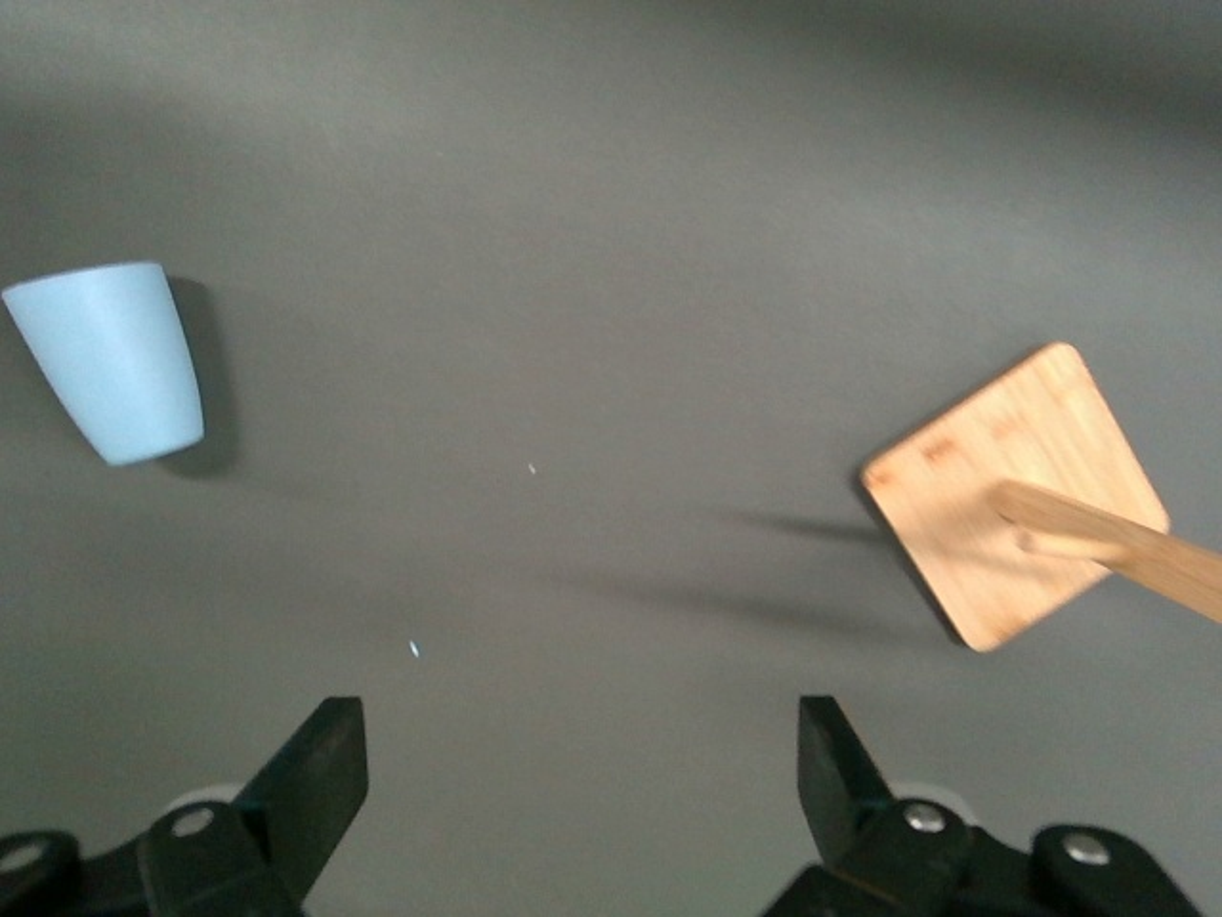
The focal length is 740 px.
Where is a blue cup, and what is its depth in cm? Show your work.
Pixel: (100, 329)
Edges: (79, 269), (137, 461)
Size in pixels = √((137 - 79)² + (461 - 269)²) = 201 px
Physical size ≈ 10.8 cm
Distance = focal length × physical size / size in pixels = 740 × 10.8 / 201 = 39.8 cm
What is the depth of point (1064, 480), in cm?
49.0
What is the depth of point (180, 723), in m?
0.510
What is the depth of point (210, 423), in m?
0.480
